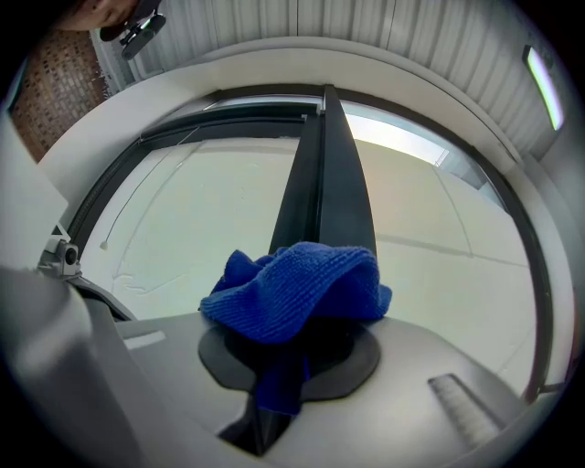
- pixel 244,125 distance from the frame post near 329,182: 41 cm
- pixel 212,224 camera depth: 25 cm
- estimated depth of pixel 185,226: 25 cm
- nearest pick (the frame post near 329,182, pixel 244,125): the frame post near 329,182
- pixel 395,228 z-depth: 25 cm
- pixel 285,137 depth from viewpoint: 40 cm
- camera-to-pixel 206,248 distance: 23 cm
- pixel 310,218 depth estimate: 15 cm
